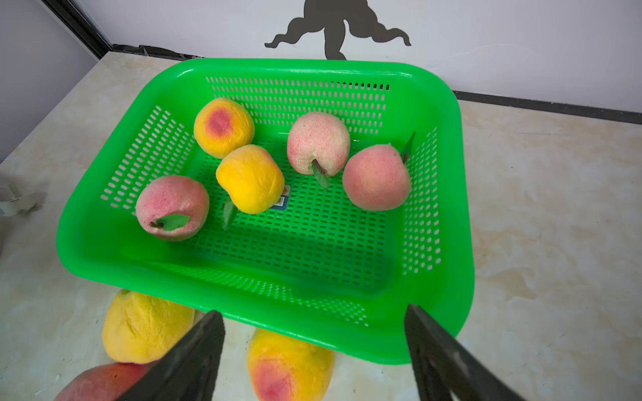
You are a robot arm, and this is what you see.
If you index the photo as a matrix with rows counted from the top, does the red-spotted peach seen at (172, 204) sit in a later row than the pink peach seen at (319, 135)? Yes.
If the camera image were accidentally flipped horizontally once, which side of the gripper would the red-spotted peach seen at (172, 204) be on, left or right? Right.
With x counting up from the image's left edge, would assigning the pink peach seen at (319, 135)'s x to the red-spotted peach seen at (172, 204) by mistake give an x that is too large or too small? Too large.
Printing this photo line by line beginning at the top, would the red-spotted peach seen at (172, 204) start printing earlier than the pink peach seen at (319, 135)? No.
